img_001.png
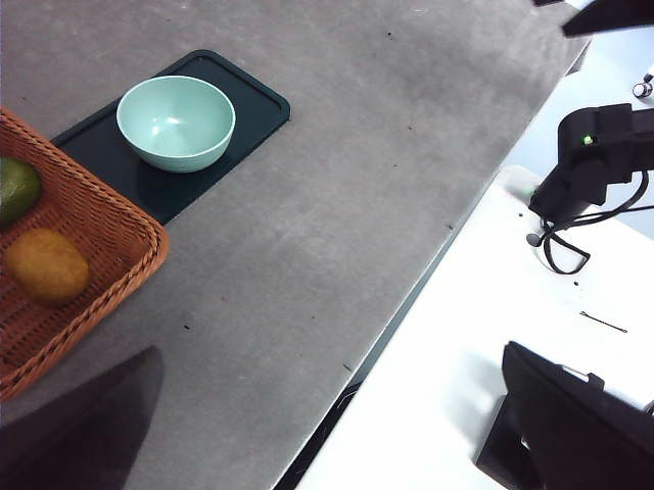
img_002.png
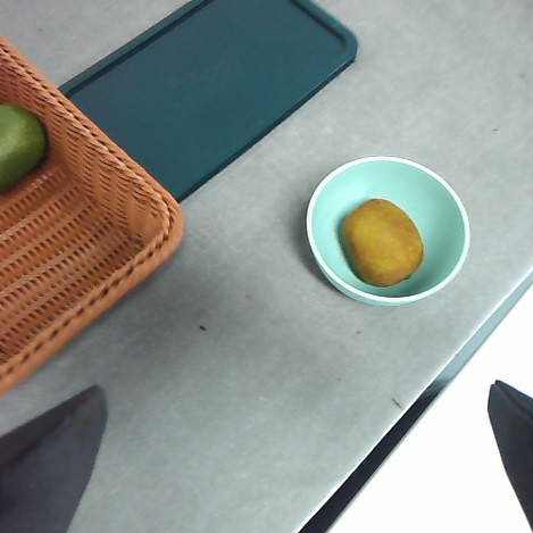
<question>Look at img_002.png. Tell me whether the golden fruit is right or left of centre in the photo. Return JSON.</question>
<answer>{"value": "right"}</answer>
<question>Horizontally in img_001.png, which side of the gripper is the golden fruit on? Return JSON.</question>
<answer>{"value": "left"}</answer>
